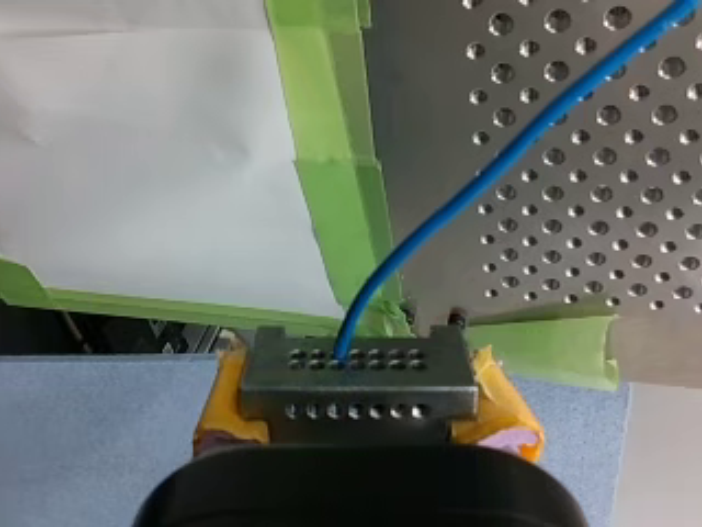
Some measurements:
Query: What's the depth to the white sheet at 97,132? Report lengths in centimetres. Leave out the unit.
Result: 36.1
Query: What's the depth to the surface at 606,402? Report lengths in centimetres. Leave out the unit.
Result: 41.8
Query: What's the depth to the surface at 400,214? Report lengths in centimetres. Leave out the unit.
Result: 33.2
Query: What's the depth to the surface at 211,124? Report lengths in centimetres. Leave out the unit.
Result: 32.6
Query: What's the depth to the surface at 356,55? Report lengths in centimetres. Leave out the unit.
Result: 27.4
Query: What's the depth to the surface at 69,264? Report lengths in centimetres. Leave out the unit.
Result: 46.2
